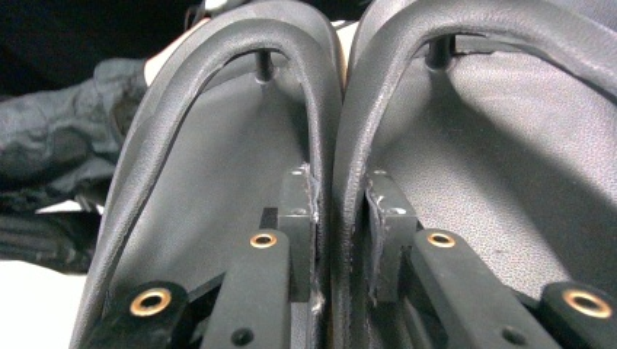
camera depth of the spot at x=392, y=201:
3.2 in
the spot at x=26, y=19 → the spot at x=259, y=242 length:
34.4 in
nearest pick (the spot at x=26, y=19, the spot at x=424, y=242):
the spot at x=424, y=242
